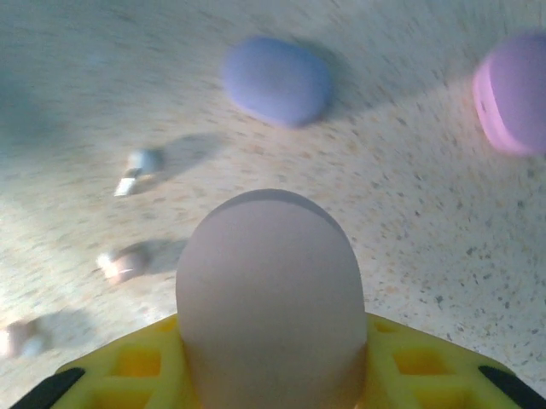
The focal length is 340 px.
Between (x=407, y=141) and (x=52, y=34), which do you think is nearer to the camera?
(x=407, y=141)

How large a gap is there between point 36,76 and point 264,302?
0.242m

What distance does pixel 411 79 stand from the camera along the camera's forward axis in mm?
189

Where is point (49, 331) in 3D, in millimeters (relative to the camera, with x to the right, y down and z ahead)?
(-144, 79, 212)

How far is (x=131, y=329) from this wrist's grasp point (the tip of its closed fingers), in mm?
149

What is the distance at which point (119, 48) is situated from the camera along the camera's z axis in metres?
0.212

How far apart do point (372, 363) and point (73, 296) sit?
208mm

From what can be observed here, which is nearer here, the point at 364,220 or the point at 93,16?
the point at 364,220

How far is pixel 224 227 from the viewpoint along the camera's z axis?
6.7cm

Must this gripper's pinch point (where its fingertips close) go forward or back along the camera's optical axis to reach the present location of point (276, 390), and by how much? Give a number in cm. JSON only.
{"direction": "back", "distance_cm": 2.3}

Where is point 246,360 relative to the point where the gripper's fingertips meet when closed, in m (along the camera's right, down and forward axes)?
(-0.007, -0.003, -0.023)

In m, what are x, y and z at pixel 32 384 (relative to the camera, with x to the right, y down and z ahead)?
(-0.154, 0.113, 0.211)

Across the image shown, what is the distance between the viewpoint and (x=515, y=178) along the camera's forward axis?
0.591 ft

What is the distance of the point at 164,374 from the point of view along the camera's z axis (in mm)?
62

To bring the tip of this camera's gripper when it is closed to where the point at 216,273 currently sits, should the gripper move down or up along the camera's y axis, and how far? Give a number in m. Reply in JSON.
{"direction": "up", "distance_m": 0.021}

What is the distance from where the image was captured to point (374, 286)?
0.188m

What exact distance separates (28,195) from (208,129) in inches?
5.05

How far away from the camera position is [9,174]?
219mm

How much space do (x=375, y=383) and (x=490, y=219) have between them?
16.0cm

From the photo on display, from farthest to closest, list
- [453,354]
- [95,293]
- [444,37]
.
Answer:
[95,293] → [444,37] → [453,354]

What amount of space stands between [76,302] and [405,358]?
20.9 cm

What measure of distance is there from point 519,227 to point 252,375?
177mm

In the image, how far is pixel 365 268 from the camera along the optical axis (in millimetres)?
188

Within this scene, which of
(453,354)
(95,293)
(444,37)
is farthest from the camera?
(95,293)

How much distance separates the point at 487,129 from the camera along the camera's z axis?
0.571 feet

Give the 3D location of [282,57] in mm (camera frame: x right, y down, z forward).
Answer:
(4, -78, 171)

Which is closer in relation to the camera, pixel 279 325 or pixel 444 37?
pixel 279 325
